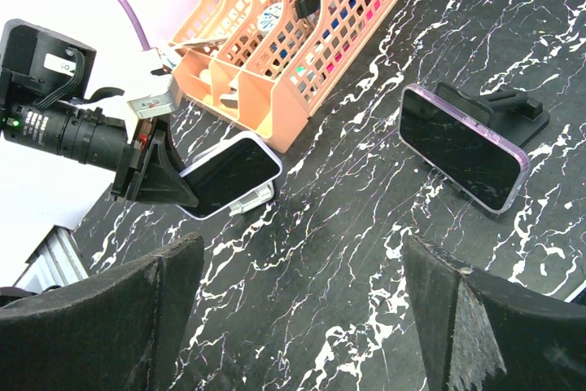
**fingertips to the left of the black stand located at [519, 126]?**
yes

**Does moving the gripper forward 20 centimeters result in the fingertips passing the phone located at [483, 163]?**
yes

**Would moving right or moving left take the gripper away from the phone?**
left

